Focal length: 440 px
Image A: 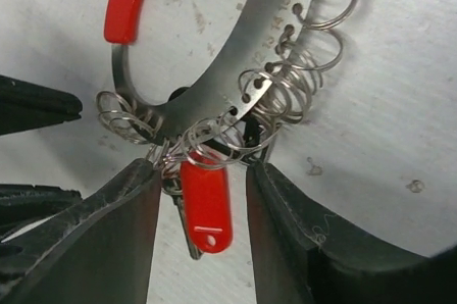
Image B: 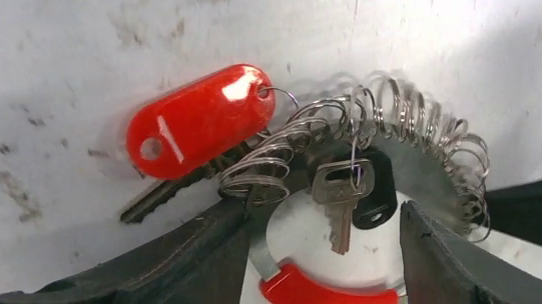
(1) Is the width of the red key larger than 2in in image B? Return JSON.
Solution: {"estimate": false}
